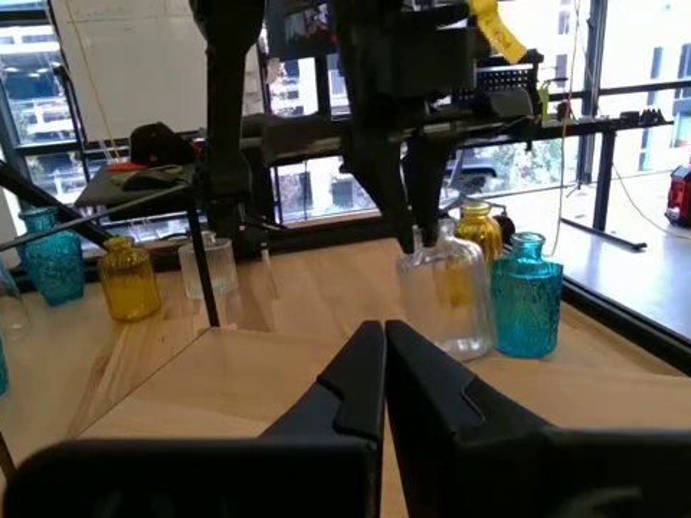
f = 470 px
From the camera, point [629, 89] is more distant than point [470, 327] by one hundred forty-one inches.
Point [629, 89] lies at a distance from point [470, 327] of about one hundred seventy-seven inches.
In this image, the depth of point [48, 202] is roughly twenty-six inches.
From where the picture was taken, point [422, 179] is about thirteen inches away.
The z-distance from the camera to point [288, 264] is twenty-eight inches.
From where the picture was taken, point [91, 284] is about twenty-seven inches away.
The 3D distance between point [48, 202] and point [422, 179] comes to twenty-three inches.
